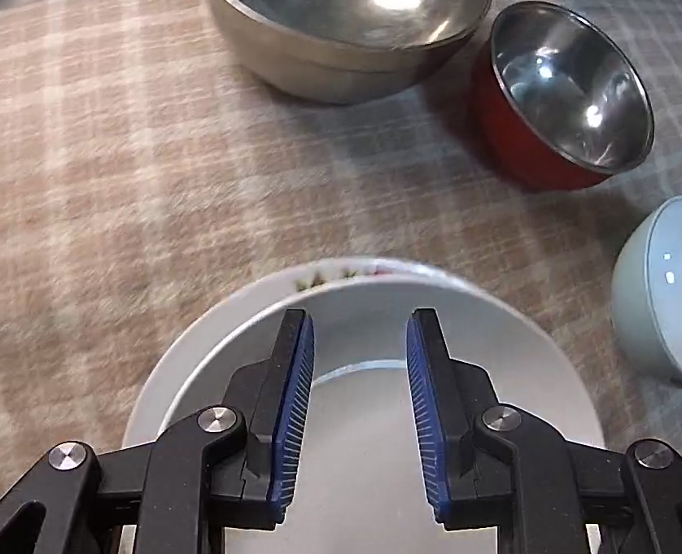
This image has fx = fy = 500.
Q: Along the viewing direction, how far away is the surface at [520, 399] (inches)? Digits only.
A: 7.8
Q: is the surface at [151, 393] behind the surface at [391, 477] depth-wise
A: nope
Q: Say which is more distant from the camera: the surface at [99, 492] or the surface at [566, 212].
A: surface at [566, 212]
